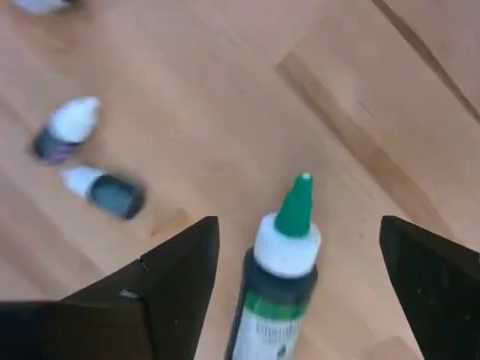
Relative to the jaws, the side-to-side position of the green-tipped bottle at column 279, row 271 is 0.009 meters left.
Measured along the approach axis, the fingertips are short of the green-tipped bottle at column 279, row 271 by 0.014 meters.
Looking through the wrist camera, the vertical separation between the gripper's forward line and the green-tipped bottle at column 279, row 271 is 0.025 meters down.
